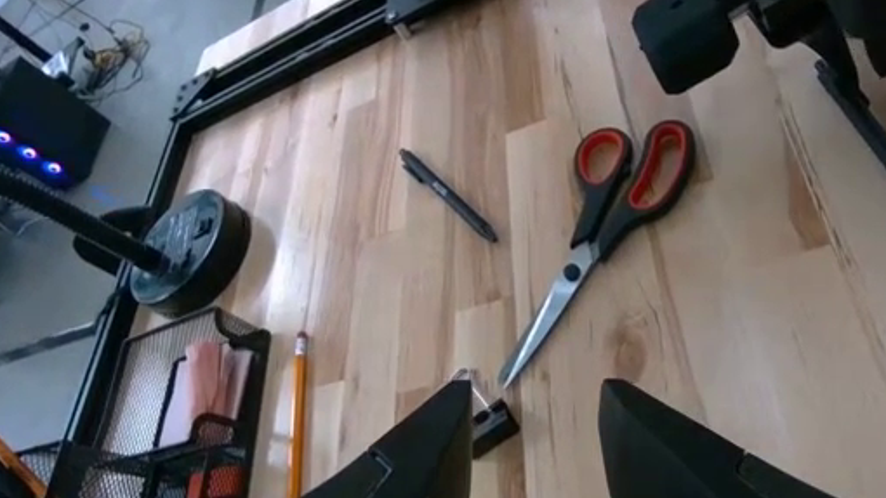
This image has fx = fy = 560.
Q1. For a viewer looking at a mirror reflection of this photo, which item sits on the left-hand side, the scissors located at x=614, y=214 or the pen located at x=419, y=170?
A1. the scissors

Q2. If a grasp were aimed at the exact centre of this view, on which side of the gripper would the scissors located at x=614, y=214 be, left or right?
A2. right

